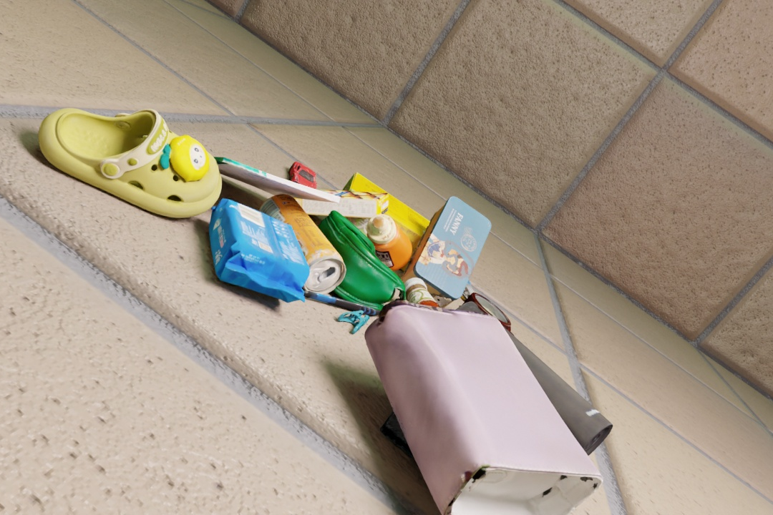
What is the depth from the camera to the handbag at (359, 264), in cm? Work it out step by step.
Opposite edges: (318, 224), (383, 305)
Actual size parallel to the image plane ≈ 13.5 cm
Size in pixels = √((383 - 318)² + (305 - 224)²) = 104 px
Focal length ≈ 660 px
Depth = focal length × actual size / size in pixels = 660 × 13.5 / 104 = 85.7 cm
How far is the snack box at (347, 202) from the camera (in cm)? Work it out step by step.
Opposite edges: (295, 199), (389, 203)
Actual size parallel to the image plane ≈ 14.3 cm
Size in pixels = √((389 - 295)² + (203 - 199)²) = 94 px
Depth = focal length × actual size / size in pixels = 660 × 14.3 / 94 = 100.4 cm
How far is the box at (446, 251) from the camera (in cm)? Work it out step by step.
Opposite edges: (469, 205), (419, 304)
Actual size parallel to the image plane ≈ 17.3 cm
Size in pixels = √((469 - 419)² + (304 - 205)²) = 111 px
Depth = focal length × actual size / size in pixels = 660 × 17.3 / 111 = 102.9 cm
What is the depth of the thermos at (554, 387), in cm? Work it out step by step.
Opposite edges: (469, 301), (599, 445)
Actual size parallel to the image plane ≈ 25.2 cm
Size in pixels = √((599 - 469)² + (445 - 301)²) = 194 px
Depth = focal length × actual size / size in pixels = 660 × 25.2 / 194 = 85.7 cm
